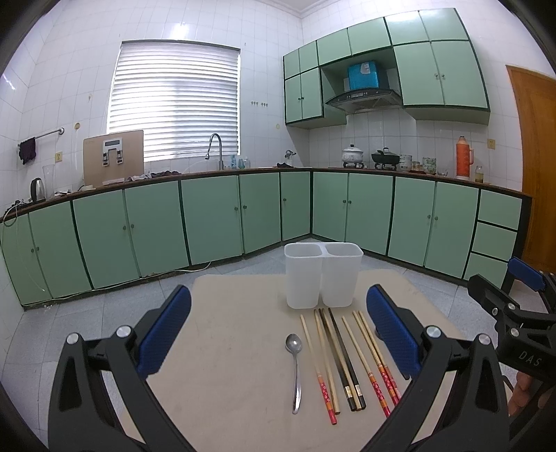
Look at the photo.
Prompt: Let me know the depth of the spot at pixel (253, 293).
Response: 48cm

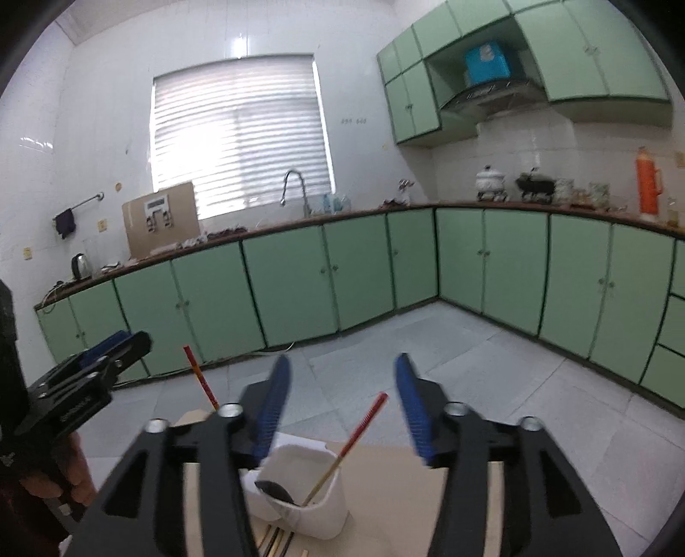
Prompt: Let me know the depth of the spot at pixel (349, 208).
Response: 211cm

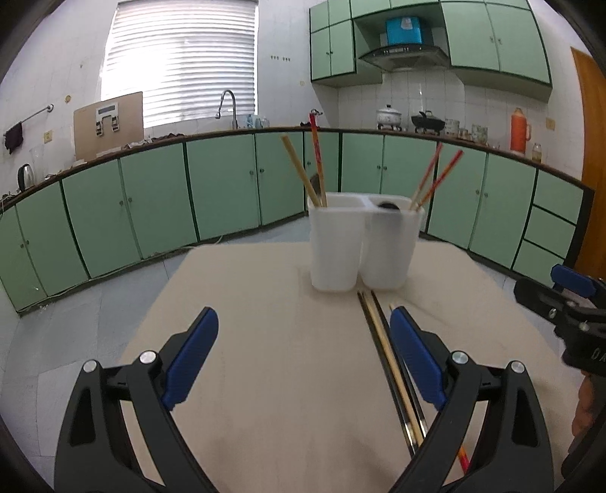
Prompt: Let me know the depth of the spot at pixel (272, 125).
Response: 206cm

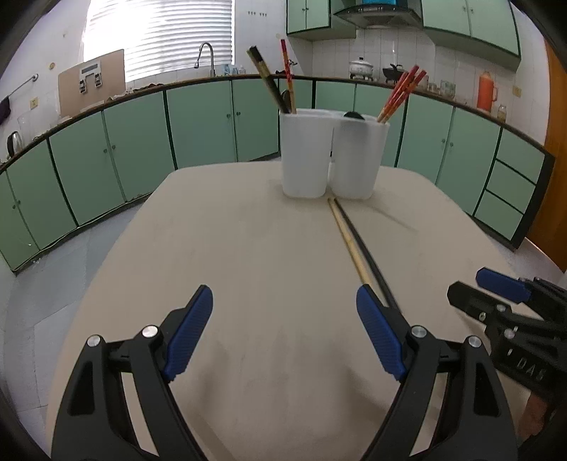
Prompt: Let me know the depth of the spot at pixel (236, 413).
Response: 10cm

